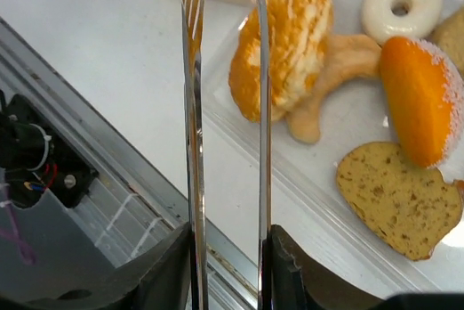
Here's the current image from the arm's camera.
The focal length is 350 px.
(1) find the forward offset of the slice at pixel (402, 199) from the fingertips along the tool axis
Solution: 4.5 inches in the pointing direction.
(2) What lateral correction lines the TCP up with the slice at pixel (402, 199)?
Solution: It's 5.8 inches right.
